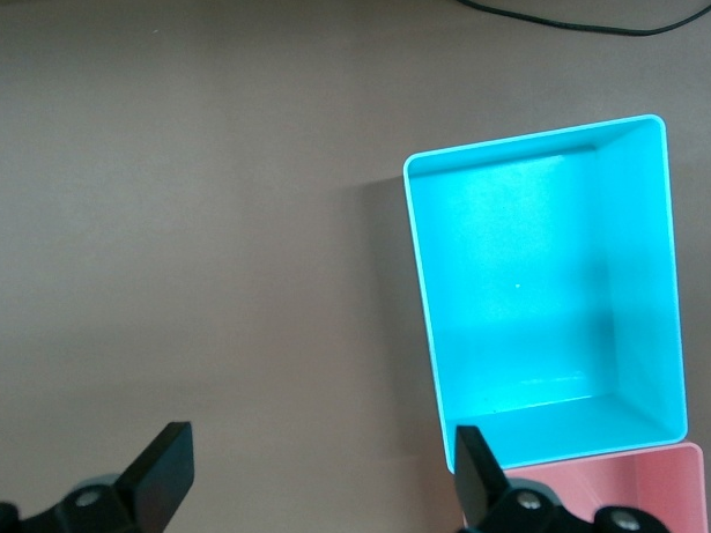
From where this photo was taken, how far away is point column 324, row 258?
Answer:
20 inches
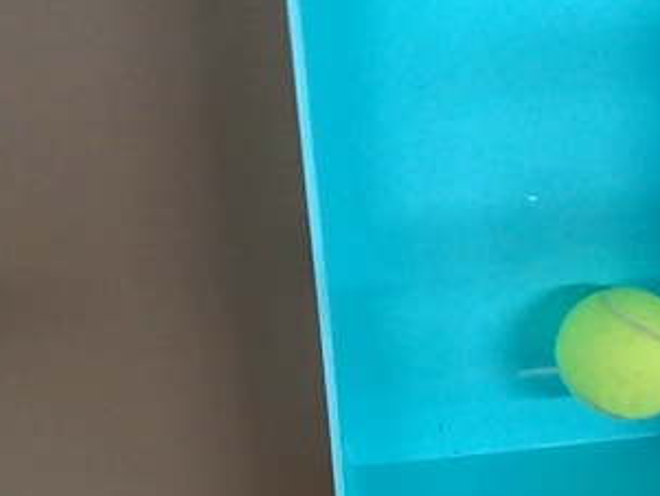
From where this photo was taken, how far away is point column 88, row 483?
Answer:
19 inches
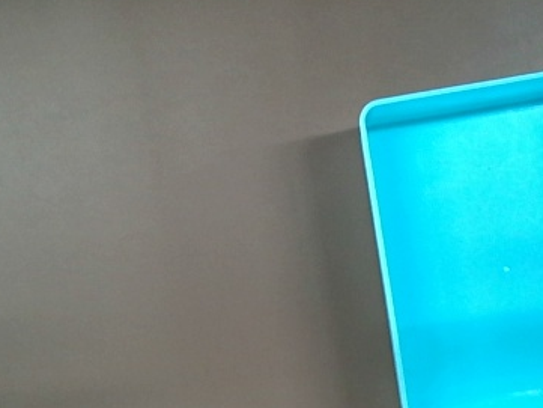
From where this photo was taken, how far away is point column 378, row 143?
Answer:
20 inches
